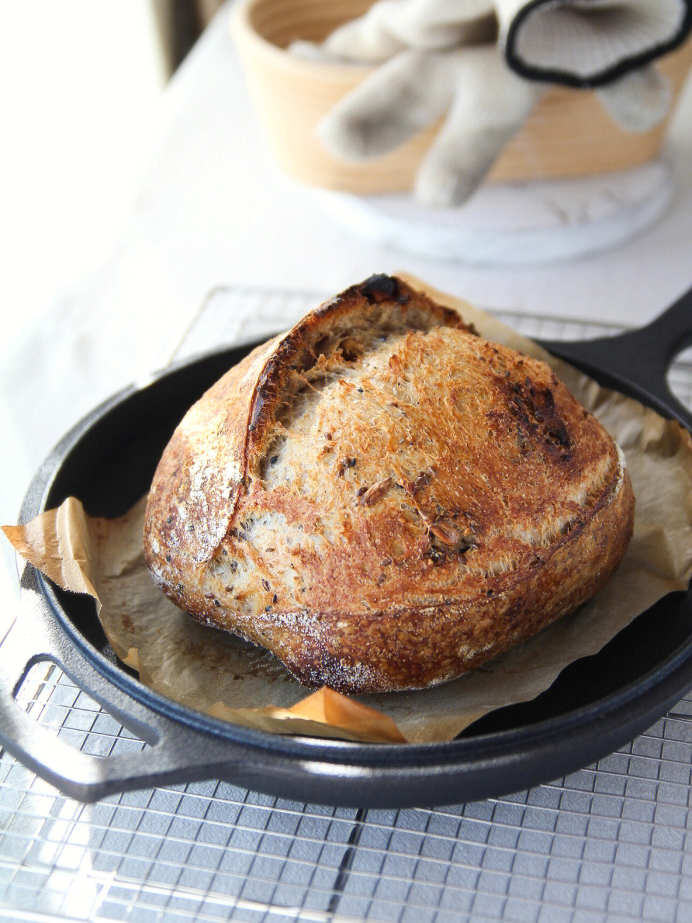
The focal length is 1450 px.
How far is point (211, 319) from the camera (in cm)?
81.7
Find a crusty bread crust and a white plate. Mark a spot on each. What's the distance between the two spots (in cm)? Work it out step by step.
Crusty bread crust: pixel (384, 498), depth ~ 52.7 cm
White plate: pixel (513, 218), depth ~ 89.6 cm
Gap across the image ~ 18.6 cm
Depth gap = 89.6 - 52.7 = 36.9 cm
Total distance = sqrt(gap across the image**2 + depth gap**2) = sqrt(18.6**2 + 36.9**2) = 41.3 cm
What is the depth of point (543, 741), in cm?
47.2
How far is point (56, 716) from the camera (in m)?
0.568
